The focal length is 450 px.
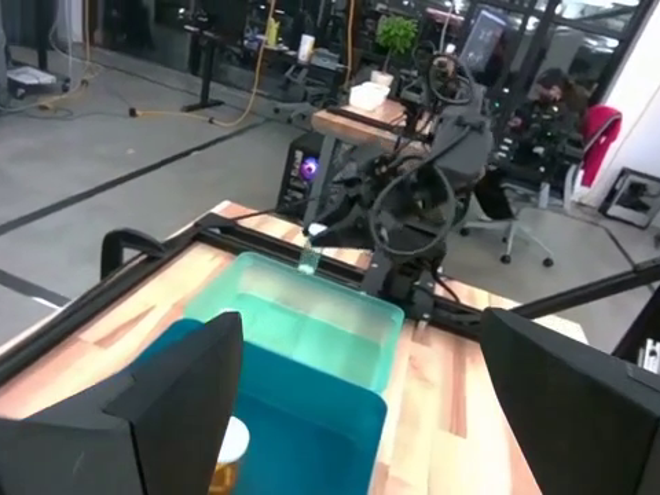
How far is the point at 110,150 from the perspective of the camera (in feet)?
11.180

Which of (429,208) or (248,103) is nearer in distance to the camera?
(429,208)

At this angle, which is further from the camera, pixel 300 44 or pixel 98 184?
pixel 300 44

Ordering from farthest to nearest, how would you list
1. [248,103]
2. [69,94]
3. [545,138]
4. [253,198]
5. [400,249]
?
[248,103], [69,94], [253,198], [545,138], [400,249]

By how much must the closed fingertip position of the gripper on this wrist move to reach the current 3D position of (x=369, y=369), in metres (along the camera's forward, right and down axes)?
(0.511, 0.047, 0.150)

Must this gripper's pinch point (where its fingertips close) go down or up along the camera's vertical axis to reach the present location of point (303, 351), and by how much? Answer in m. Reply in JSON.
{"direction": "down", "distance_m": 0.124}

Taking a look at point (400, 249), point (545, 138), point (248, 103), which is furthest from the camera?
point (248, 103)

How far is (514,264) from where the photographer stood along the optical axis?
11.366ft

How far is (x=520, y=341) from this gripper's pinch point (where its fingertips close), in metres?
0.037

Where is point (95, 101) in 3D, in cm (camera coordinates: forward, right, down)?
(431.9, -231.2, -144.2)

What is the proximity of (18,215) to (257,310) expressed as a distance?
91.86 inches

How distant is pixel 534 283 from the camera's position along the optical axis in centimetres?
322.5

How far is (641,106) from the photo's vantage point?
4608 mm

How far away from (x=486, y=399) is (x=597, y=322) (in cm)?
258.3

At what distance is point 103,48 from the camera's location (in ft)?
17.607

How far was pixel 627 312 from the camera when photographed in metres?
2.983

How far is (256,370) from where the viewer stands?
51.3cm

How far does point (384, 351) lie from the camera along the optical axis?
2.092 ft

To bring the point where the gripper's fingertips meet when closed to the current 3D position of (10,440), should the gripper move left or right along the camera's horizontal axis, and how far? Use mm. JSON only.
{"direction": "left", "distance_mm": 35}

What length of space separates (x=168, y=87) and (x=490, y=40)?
3.715 m

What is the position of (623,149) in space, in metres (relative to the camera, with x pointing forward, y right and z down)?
(4.805, 3.139, -1.050)

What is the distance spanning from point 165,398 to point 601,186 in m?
5.987

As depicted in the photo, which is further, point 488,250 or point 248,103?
point 248,103

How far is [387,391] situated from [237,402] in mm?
201

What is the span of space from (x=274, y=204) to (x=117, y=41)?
3.647m

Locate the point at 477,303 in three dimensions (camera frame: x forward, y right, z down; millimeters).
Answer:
(847, 279, 106)

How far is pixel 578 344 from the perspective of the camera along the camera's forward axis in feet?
0.272
